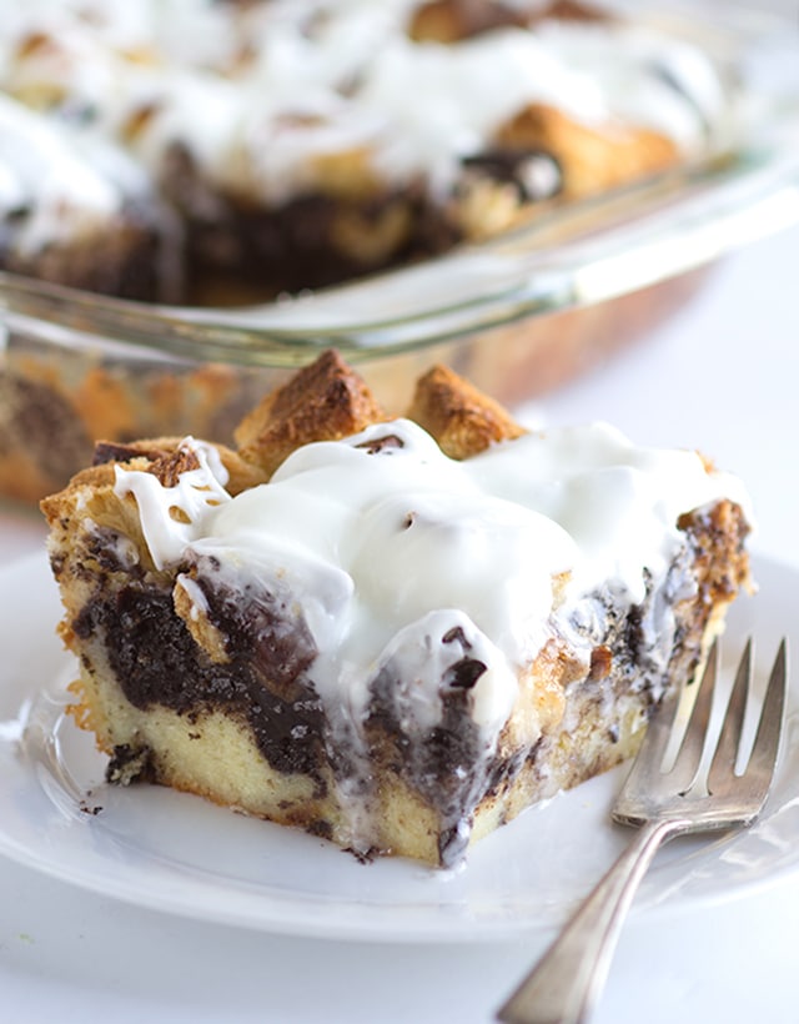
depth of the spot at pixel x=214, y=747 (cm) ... 35
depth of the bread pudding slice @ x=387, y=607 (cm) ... 33
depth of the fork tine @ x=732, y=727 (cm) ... 36
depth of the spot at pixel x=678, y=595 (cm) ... 36
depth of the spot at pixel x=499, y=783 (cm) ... 34
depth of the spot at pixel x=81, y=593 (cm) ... 35
